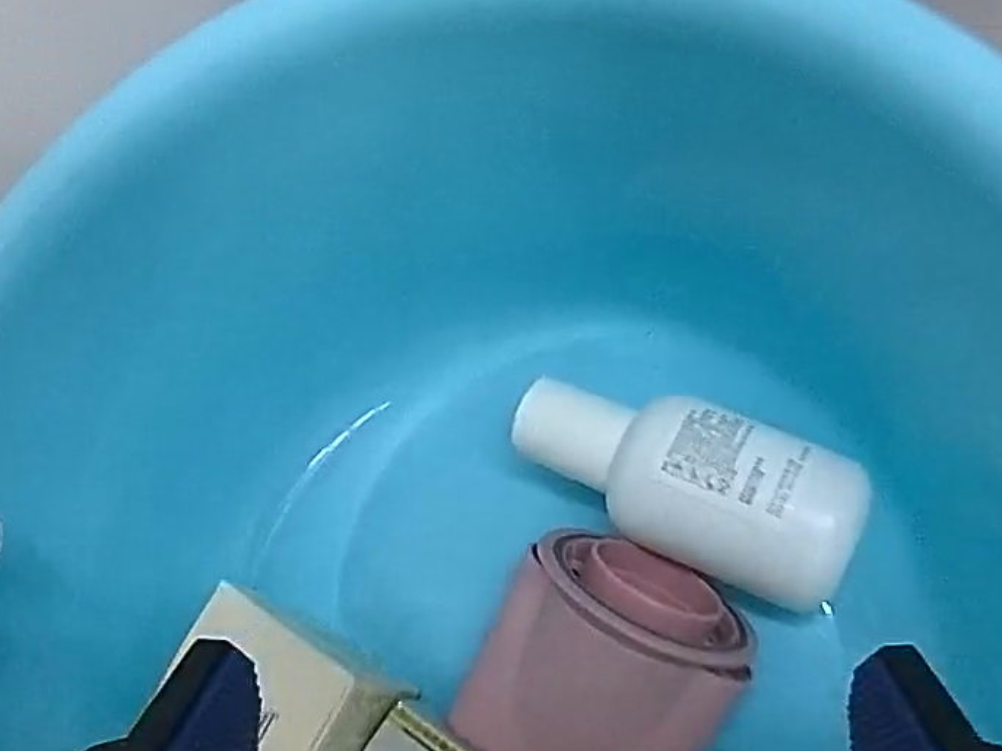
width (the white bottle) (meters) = 0.03
